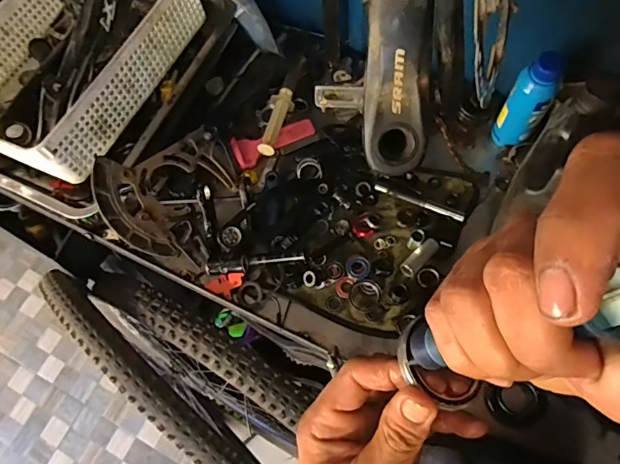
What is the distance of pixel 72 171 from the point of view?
21.27 inches

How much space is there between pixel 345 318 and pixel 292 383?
0.277 meters

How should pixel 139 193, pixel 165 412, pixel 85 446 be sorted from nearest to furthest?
pixel 139 193
pixel 165 412
pixel 85 446

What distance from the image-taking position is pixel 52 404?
1.382 metres

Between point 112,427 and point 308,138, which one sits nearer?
point 308,138

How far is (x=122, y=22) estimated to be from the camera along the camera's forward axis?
1.987ft

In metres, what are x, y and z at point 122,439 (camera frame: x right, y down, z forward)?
(-0.546, 0.603, 1.321)

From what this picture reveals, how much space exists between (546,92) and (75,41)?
567 millimetres

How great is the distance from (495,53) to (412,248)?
346mm

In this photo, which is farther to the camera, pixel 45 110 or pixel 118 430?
pixel 118 430

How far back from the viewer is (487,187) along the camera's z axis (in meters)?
0.618

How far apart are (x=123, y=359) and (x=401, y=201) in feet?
1.655

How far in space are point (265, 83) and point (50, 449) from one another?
128.8 centimetres

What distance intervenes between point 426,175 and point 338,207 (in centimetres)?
13.1

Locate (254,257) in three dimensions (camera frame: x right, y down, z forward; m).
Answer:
(-0.071, 0.032, 0.583)

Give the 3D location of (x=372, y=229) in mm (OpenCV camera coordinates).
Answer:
(82, -3, 599)

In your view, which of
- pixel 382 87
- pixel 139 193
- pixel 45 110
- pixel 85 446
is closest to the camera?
pixel 382 87

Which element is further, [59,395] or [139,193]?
[59,395]

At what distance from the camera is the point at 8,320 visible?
1469mm

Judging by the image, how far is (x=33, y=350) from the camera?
144.8 centimetres

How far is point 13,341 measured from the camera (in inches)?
57.17

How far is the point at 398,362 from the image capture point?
0.794 ft

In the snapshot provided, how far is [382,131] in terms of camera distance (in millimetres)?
329
